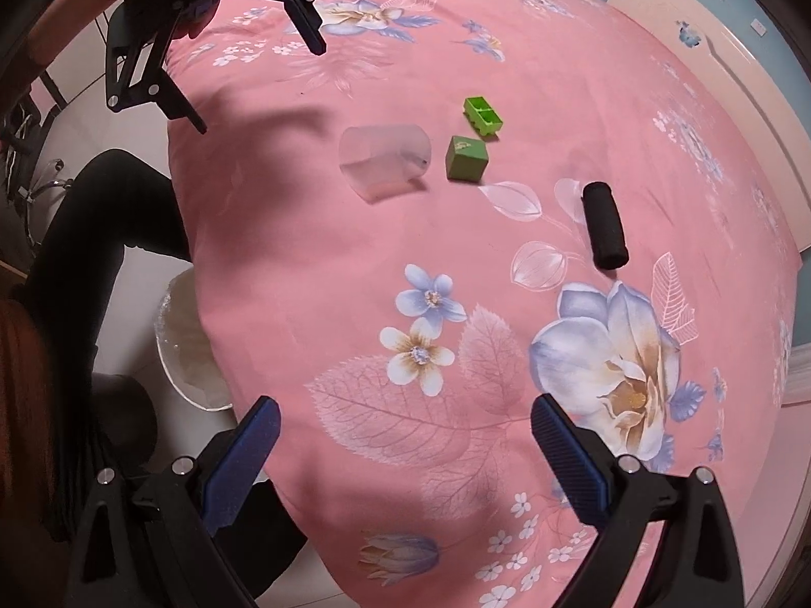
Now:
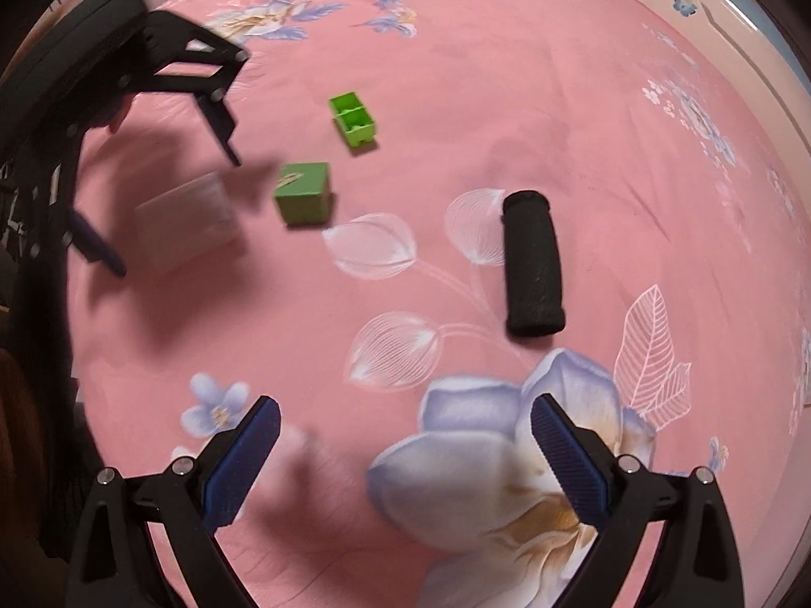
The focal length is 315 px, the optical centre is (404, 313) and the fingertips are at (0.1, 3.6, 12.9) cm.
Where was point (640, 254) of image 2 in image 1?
[657, 232]
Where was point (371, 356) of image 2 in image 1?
[526, 267]
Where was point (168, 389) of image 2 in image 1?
[381, 276]
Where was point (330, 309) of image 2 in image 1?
[496, 235]
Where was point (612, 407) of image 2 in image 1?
[653, 323]
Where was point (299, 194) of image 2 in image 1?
[475, 157]
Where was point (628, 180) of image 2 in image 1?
[647, 185]
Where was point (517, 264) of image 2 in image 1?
[599, 222]
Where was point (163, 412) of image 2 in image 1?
[375, 295]
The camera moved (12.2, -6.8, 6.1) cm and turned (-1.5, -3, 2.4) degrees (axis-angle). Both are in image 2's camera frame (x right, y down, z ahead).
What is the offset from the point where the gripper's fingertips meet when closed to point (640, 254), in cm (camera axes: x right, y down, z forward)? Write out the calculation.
Same point in image 1: (657, 232)
Lens distortion: too large to triangulate
Estimated depth ≈ 19.1 cm
Right of the camera ≈ 18.3 cm
Down from the camera ≈ -4.6 cm
From the fingertips = (right, down, depth) − fingertips = (18.3, -4.6, 19.1) − (0.1, 3.6, 12.9) = (18.2, -8.2, 6.2) cm
Between the fingers? no
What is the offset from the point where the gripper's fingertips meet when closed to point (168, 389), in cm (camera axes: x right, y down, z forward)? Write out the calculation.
Same point in image 1: (381, 276)
Lens distortion: too large to triangulate
Estimated depth ≈ 13.4 cm
Right of the camera ≈ -13.0 cm
Down from the camera ≈ 4.2 cm
From the fingertips = (right, down, depth) − fingertips = (-13.0, 4.2, 13.4) − (0.1, 3.6, 12.9) = (-13.1, 0.6, 0.5) cm
Between the fingers? no
